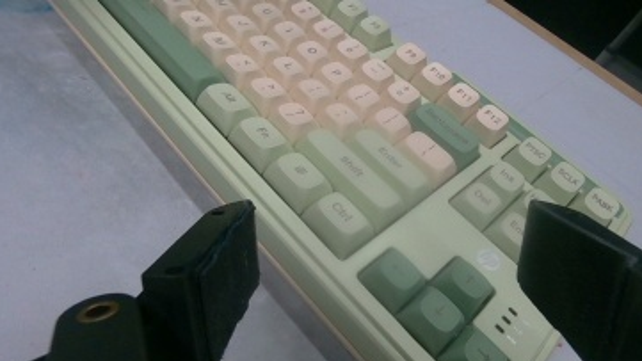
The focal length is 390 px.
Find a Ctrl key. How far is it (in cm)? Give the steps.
Position in the image: (335, 217)
Edges: (318, 201), (359, 246)
Size in the image = √((359 − 318)² + (246 − 201)²) = 61 px
Physical size ≈ 2.2 cm
Distance from the camera = focal length × physical size ÷ size in the image = 390 × 2.2 ÷ 61 = 14.1 cm
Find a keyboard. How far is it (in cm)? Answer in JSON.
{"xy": [315, 116], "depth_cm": 17.4}
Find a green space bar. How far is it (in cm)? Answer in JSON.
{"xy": [176, 57], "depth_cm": 16.7}
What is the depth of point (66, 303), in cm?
12.3
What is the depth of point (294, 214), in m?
0.144
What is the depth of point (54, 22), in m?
0.199
